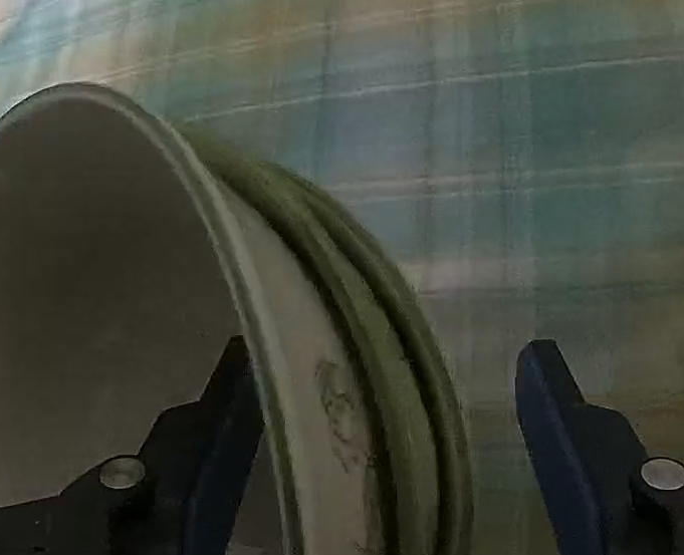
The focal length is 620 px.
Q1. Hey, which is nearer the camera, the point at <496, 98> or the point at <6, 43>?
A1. The point at <496, 98>

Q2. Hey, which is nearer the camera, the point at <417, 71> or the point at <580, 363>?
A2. The point at <580, 363>

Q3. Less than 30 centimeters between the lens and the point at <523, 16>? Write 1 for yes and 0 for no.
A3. 1

